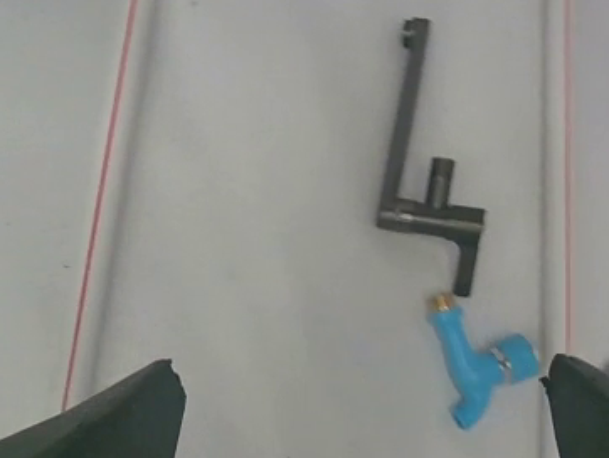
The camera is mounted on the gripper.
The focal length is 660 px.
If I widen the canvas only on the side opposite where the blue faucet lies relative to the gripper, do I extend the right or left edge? left
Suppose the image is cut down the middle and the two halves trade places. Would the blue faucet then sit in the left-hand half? yes
